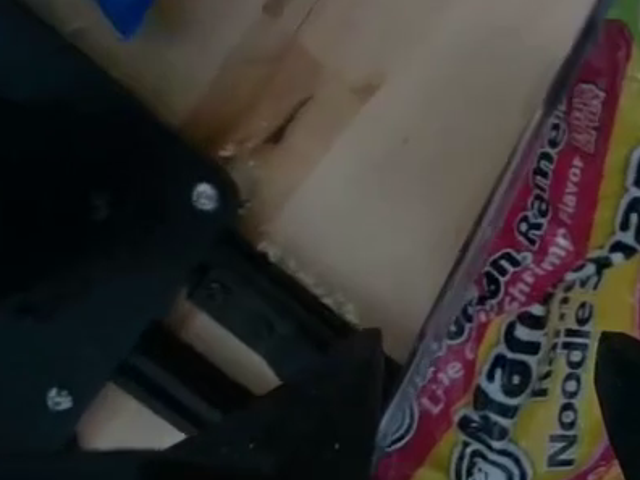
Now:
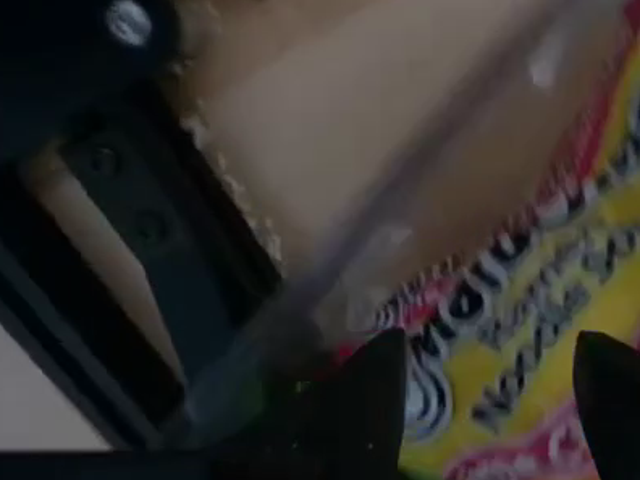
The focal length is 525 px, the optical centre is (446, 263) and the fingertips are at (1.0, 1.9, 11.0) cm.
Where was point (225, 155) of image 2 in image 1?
[293, 259]
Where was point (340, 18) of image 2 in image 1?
[339, 131]
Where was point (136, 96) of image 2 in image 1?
[222, 241]
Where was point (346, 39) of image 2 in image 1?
[349, 143]
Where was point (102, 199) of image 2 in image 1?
[223, 318]
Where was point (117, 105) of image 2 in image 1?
[212, 253]
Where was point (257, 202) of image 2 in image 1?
[328, 285]
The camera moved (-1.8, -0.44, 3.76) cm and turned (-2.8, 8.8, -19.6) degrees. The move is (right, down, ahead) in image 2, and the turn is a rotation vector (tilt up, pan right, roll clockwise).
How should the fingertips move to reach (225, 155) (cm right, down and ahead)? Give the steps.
Match in image 1: (293, 259)
Lens distortion: small, but there's too little parallax to triangulate reliably
Estimated depth: about 15.9 cm
Right of the camera = (x - centre x) * depth / focal length = (225 - 446) * 15.9 / 525 = -6.7 cm
Down from the camera = (y - centre y) * depth / focal length = (155 - 263) * 15.9 / 525 = -3.3 cm
From the fingertips = (right, down, depth) - fingertips = (-6.7, -3.3, 15.9) - (1.0, 1.9, 11.0) = (-7.7, -5.2, 4.9) cm
If I closed now, would that point be between the fingertips? no
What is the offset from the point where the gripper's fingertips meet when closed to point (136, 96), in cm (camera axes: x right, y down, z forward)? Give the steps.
Match in image 1: (222, 241)
Lens distortion: small
Corrected for the turn = (222, 241) rotated by (2.8, -8.8, 19.6) degrees = (146, 118)
Parallax in y = 118 - 96 = 22 px
Pixels from centre = 118 - 263 = -145 px
Depth = (focal length * move down - pixels from centre * move ahead) / parallax = (525 * (-0.44) - (-145) * 3.76) / 22 = (-231 - (-545.2)) / 22 = 314.2 / 22 = 14.3 cm
Right of the camera: about -8.6 cm
Down from the camera: about -4.6 cm
From the fingertips = (right, down, depth) - fingertips = (-8.6, -4.6, 14.3) - (1.0, 1.9, 11.0) = (-9.6, -6.5, 3.3) cm
If I closed now, would that point be between the fingertips? no
